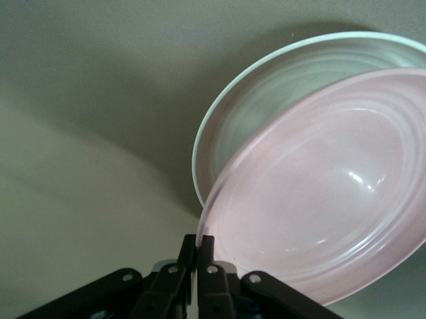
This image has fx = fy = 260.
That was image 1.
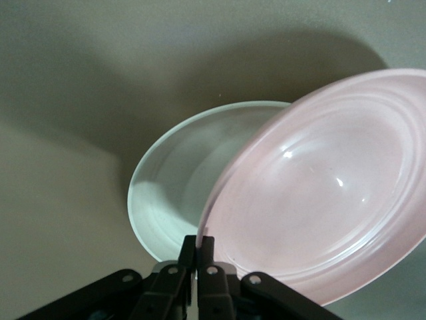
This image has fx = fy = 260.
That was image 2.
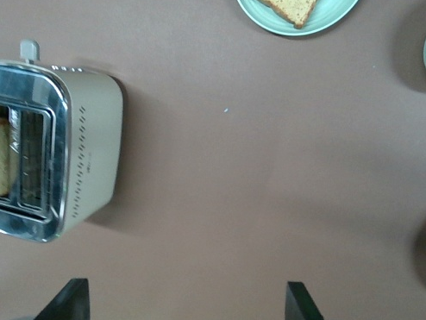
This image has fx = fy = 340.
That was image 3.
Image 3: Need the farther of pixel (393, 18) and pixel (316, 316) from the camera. Pixel (393, 18)
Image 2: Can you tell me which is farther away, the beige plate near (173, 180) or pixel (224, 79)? The beige plate near (173, 180)
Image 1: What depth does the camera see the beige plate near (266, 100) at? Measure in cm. 18.3 centimetres
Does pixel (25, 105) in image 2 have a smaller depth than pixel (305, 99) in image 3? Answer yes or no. Yes
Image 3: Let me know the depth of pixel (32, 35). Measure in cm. 60.0 centimetres
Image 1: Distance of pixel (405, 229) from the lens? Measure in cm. 19.5 centimetres
